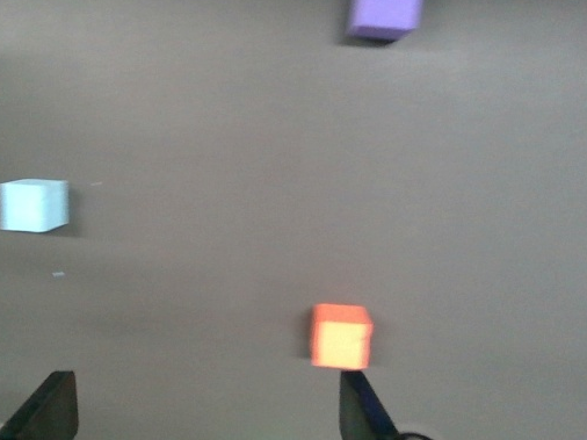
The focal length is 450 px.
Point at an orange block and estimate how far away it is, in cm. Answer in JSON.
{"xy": [343, 327], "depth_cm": 57.8}
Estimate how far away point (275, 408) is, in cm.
67.2
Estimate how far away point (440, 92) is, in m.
0.56
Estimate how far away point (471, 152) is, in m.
0.57
